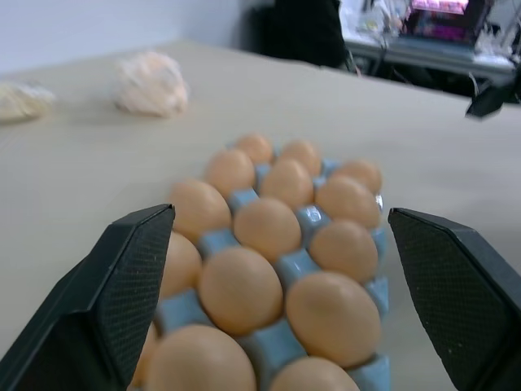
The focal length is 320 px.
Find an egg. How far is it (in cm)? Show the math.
Position in the image: (334, 318)
Edge pixels: (300, 342), (369, 296)
Size in the image = √((369 − 300)² + (342 − 296)²) = 83 px
True size ≈ 3.7 cm
Distance from the camera = focal length × true size / size in the image = 320 × 3.7 / 83 = 14.3 cm
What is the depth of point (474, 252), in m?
0.07
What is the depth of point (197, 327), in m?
0.14
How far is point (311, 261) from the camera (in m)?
0.18
